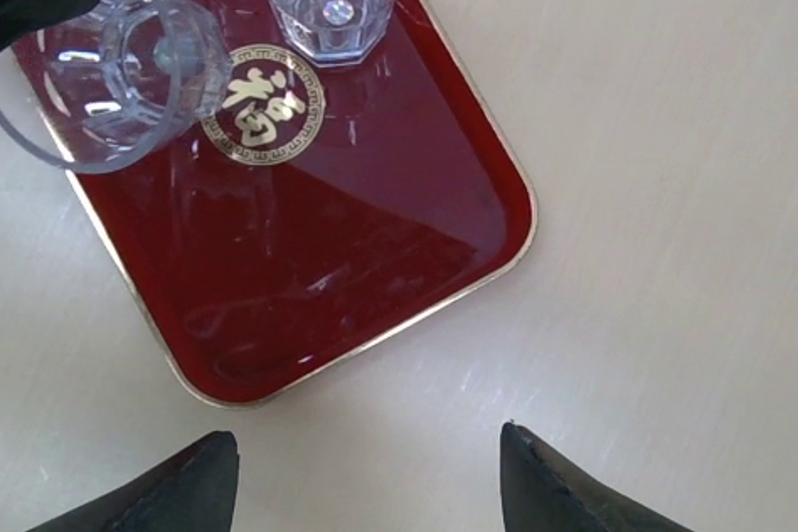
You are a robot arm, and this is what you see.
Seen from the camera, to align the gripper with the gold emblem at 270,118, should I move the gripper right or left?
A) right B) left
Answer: B
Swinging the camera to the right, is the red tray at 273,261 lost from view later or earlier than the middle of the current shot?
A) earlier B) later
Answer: A
